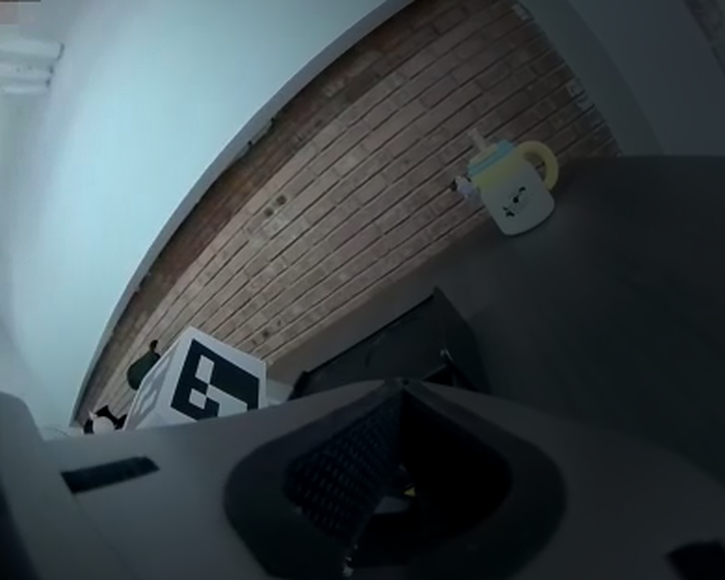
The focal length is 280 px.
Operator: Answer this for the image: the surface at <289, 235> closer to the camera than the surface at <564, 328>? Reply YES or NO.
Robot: NO.
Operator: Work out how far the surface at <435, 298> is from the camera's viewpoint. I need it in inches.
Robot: 12.2
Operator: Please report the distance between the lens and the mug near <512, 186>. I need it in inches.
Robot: 16.3
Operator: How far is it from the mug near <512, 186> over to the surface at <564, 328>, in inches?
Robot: 11.4
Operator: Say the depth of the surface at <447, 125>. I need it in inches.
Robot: 28.6
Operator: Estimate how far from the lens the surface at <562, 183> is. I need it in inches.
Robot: 19.2
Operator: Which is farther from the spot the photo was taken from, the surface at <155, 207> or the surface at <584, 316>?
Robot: surface at <155, 207>
